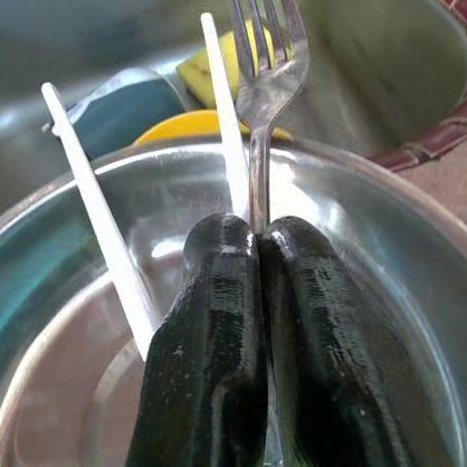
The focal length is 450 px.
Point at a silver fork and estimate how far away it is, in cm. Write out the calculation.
Position in the image: (268, 88)
Edges: (241, 89), (304, 83)
Size in pixels = sqrt((304 - 241)**2 + (89 - 83)**2) = 63 px
Physical size ~ 2.1 cm
Depth = focal length * physical size / size in pixels = 450 * 2.1 / 63 = 15.0 cm
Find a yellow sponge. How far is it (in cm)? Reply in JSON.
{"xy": [193, 70], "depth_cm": 42.8}
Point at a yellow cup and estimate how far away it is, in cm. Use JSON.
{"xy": [196, 122], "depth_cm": 34.4}
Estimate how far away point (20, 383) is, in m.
0.147
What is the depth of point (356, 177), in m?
0.124
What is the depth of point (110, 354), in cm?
14.9
